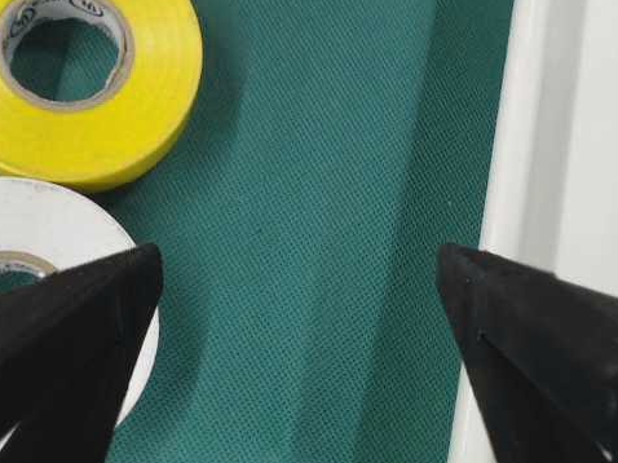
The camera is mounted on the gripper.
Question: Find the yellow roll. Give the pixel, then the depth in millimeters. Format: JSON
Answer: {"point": [62, 49], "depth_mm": 245}

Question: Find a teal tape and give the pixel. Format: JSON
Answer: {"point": null}

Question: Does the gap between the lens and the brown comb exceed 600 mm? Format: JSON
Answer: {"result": null}

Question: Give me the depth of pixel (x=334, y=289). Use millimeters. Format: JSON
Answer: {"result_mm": 247}

